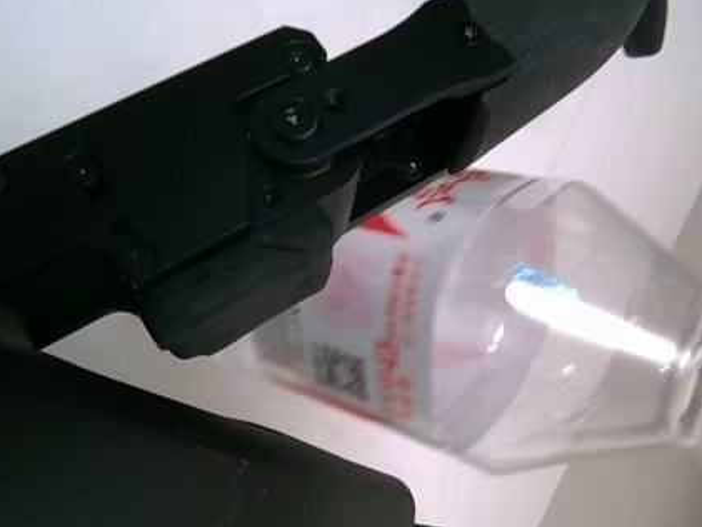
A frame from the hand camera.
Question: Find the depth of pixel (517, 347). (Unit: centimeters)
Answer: 11.1 cm

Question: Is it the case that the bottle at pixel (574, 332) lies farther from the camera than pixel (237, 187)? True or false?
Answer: true

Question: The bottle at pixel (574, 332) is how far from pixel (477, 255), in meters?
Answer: 0.021 m

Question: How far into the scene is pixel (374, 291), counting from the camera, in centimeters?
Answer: 11.7 cm

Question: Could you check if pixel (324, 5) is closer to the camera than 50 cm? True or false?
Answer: true

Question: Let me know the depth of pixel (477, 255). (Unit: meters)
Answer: 0.112 m

